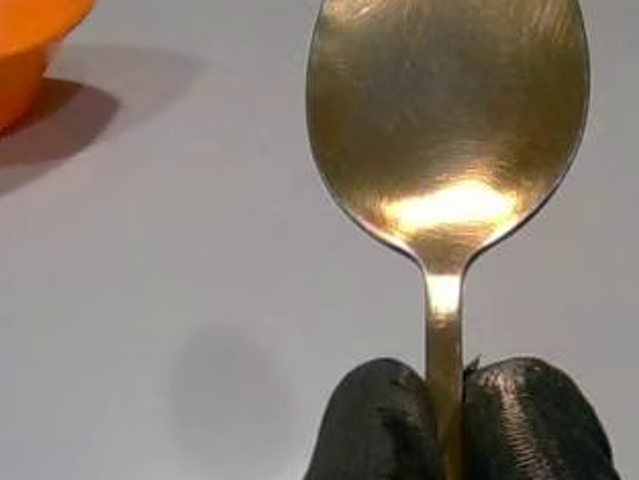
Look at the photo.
> From point 156,180, how far is point 384,452?
(A) 61 cm
(B) 33 cm
(C) 115 cm
B
> how far between point 182,464 and point 399,84
(A) 15 cm
(B) 9 cm
(C) 23 cm
(D) 6 cm
A
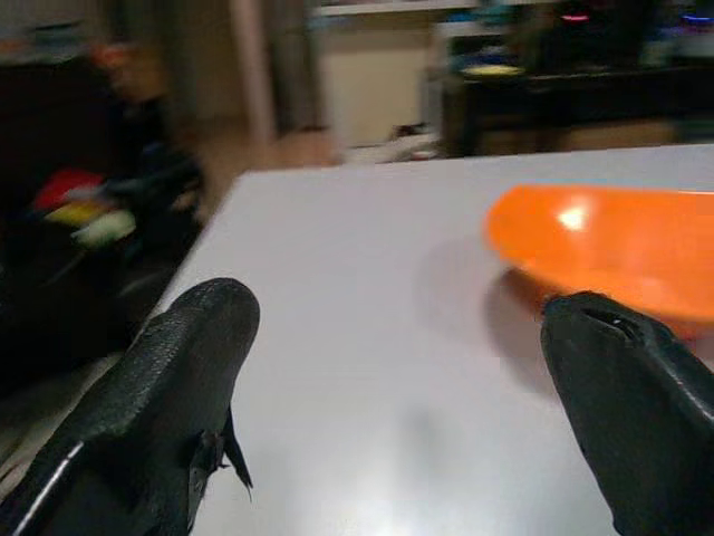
> From point 625,344, how far is point 565,302?
(A) 4 cm
(B) 2 cm
(C) 6 cm
(D) 1 cm
B
> how far between point 137,228 and point 640,373
(A) 75 cm
(B) 107 cm
B
